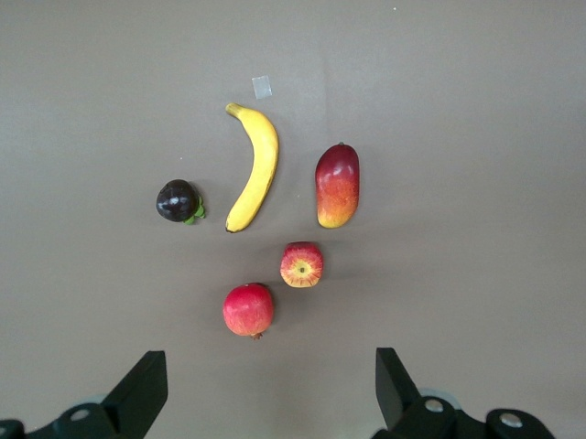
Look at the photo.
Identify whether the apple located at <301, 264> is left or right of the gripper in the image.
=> right
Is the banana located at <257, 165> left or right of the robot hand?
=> left
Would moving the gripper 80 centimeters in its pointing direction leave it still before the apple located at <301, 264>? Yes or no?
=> no
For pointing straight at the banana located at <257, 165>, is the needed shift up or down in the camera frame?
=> up
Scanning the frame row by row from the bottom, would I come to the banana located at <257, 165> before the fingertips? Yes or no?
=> no
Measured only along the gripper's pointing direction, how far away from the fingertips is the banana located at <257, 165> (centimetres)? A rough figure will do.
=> approximately 36 centimeters
